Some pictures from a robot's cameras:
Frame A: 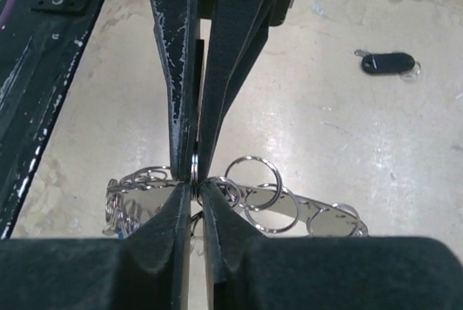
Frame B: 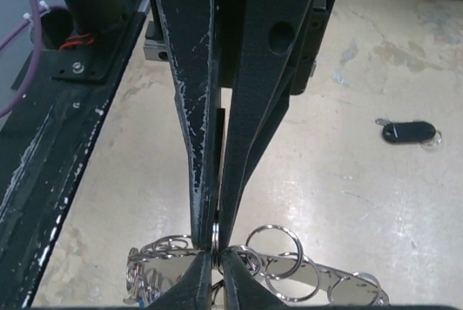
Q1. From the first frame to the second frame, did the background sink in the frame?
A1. Yes.

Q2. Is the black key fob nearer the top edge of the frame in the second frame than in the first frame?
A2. No.

